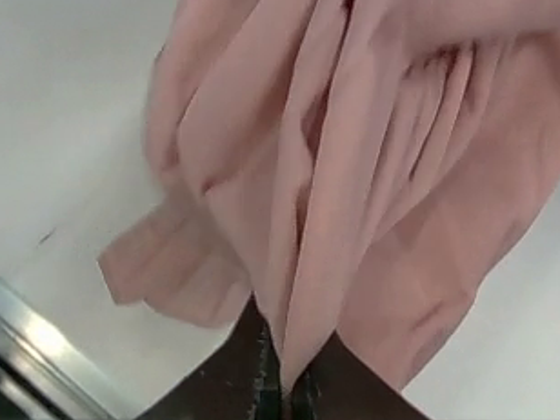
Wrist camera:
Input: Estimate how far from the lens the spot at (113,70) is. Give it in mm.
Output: 563 mm
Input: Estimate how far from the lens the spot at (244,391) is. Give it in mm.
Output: 90 mm
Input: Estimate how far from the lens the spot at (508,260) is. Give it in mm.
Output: 575 mm
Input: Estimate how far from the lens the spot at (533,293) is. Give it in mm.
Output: 569 mm
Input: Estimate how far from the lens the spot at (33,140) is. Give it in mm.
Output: 526 mm
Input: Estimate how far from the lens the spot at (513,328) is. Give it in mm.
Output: 553 mm
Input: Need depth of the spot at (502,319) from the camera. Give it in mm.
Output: 554 mm
